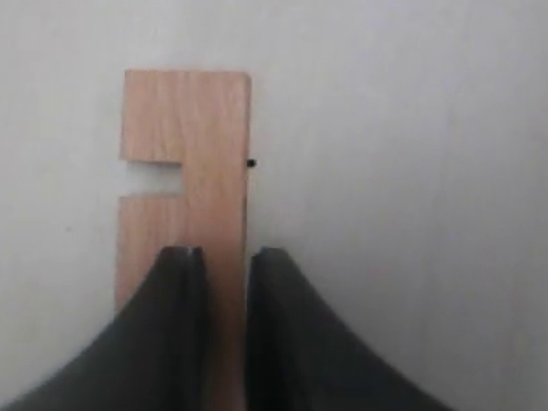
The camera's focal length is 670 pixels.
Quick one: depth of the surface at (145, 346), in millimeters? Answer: 82 millimeters
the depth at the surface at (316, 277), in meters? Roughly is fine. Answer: 0.13 meters
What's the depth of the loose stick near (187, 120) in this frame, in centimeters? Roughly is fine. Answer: 12 centimeters
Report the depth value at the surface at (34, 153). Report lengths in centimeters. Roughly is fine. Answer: 13 centimeters
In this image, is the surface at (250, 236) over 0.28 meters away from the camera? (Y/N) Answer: N
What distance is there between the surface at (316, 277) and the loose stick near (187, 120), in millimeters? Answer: 38 millimeters
